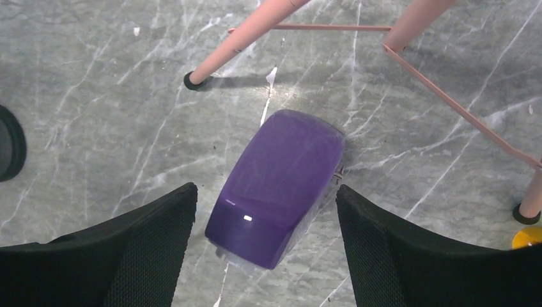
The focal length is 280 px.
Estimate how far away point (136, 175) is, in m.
0.361
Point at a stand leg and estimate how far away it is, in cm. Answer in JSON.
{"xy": [277, 14], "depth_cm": 13.6}
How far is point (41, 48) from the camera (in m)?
0.361
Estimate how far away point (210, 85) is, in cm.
32.6
